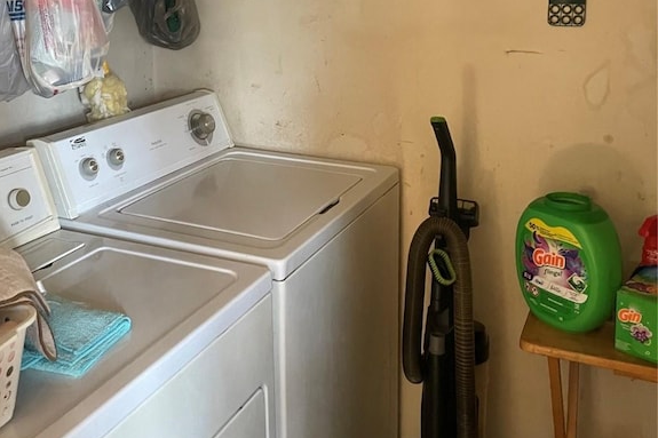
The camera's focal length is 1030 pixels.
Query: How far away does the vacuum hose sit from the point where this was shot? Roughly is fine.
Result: ~2.0 m
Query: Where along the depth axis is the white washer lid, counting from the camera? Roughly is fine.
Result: ~2.1 m
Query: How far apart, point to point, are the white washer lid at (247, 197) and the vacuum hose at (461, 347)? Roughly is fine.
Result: ~0.5 m
